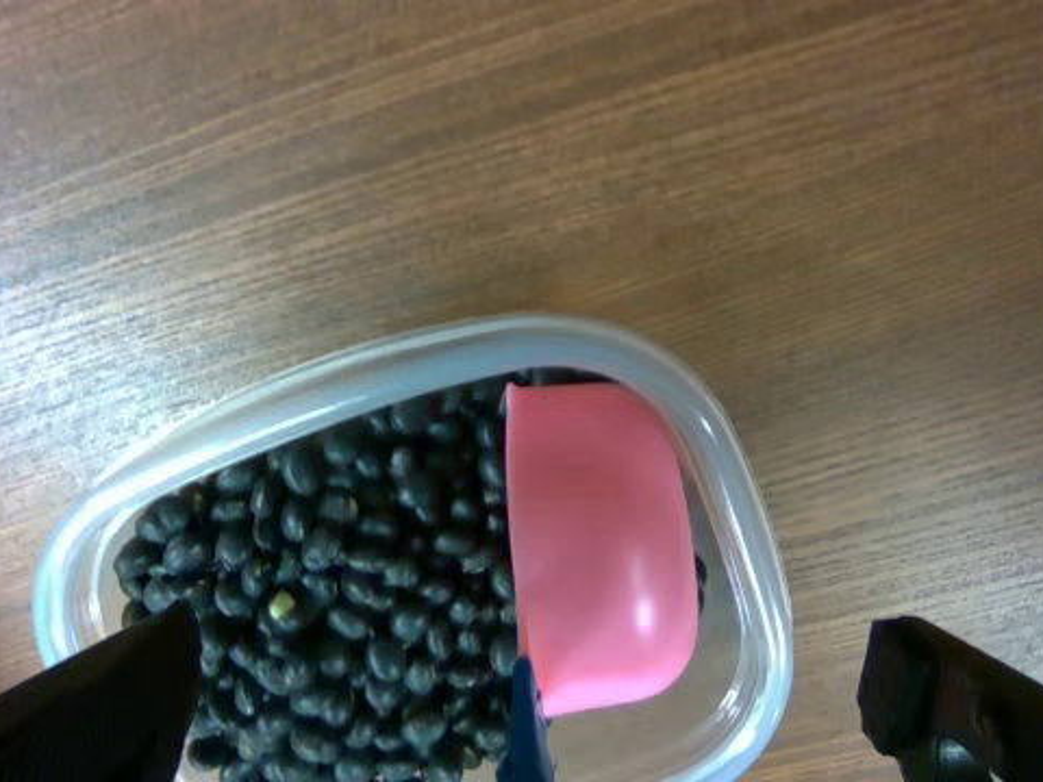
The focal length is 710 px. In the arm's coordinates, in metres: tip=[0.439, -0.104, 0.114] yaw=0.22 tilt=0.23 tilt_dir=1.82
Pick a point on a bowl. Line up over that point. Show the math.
Bowl: pixel (692, 735)
Spot straight below the gripper: (545, 510)
Gap right in the image: about 0.034 m
Gap up in the image: about -0.057 m
Image right, in the arm's axes = (cos(yaw), sin(yaw)) = (cos(0.22), sin(0.22)) = (0.976, 0.218)
Image up, in the arm's axes = (-sin(yaw), cos(yaw)) = (-0.218, 0.976)
Move = gap right * image right + gap up * image up = 0.034 * (0.976, 0.218) + (-0.057) * (-0.218, 0.976) = (0.046, -0.048) m
New position = tip + move = (0.439, -0.104) + (0.046, -0.048) = (0.485, -0.152) m
Length of the move = sqrt(0.046^2 + (-0.048)^2) = 0.066 m
Lined up to begin with (within 0.02 m)? 0.066 >= 0.02, so no
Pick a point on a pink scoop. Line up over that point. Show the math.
Pink scoop: pixel (596, 492)
Spot straight below the gripper: (545, 510)
Gap right in the image: about 0.011 m
Gap up in the image: about 0.003 m
Image right, in the arm's axes = (cos(yaw), sin(yaw)) = (cos(0.22), sin(0.22)) = (0.976, 0.218)
Image up, in the arm's axes = (-sin(yaw), cos(yaw)) = (-0.218, 0.976)
Move = gap right * image right + gap up * image up = 0.011 * (0.976, 0.218) + 0.003 * (-0.218, 0.976) = (0.010, 0.005) m
New position = tip + move = (0.439, -0.104) + (0.010, 0.005) = (0.449, -0.099) m
Length of the move = sqrt(0.010^2 + 0.005^2) = 0.011 m
Lined up to begin with (within 0.02 m)? 0.011 < 0.02, so yes
